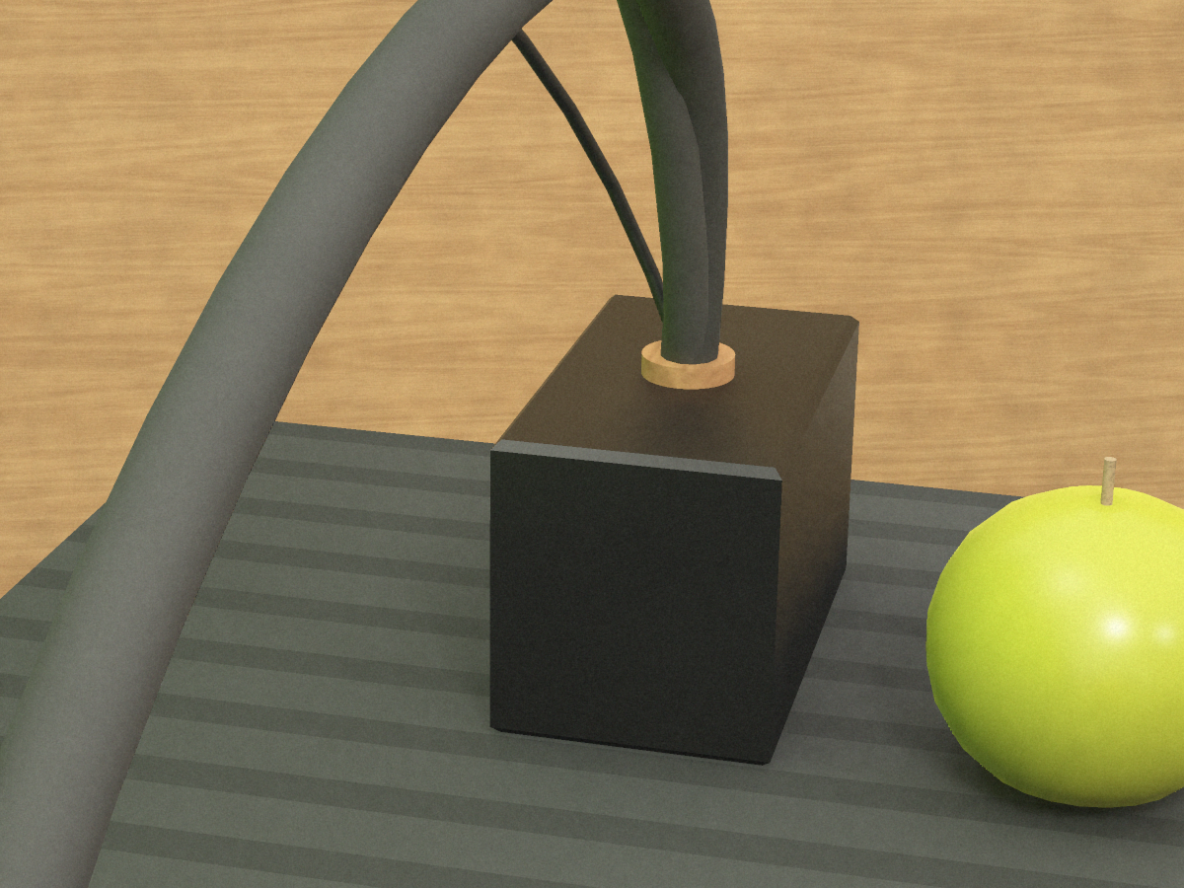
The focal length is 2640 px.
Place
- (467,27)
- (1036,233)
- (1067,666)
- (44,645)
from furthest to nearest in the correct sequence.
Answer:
(1036,233) → (1067,666) → (467,27) → (44,645)

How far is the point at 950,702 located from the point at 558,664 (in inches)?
3.50

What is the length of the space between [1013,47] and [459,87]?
2.303 m

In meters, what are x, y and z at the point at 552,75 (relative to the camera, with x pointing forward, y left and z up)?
(0.589, 0.009, 0.082)

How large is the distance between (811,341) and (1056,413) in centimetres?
214.9

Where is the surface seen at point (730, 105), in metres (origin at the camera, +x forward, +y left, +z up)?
(2.574, -0.135, 0.331)

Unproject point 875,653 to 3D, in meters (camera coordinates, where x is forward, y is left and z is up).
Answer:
(0.644, -0.069, -0.051)

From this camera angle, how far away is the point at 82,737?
27.4cm

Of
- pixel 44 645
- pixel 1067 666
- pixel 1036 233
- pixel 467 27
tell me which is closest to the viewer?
pixel 44 645

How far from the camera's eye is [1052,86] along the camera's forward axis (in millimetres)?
2616

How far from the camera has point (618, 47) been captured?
2.537 meters

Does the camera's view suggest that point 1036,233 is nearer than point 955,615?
No

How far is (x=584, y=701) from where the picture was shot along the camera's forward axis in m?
0.592

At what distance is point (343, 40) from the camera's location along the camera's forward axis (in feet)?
8.185

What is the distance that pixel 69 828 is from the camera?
0.887 ft

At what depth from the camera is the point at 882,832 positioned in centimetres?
56.2

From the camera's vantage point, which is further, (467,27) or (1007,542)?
(1007,542)

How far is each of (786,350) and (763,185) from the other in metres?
1.991

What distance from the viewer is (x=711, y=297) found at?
1.971 feet

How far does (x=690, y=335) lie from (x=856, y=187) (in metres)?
2.048

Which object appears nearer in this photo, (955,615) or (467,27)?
(467,27)

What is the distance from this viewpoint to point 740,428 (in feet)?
1.919

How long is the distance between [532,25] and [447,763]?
6.513 feet
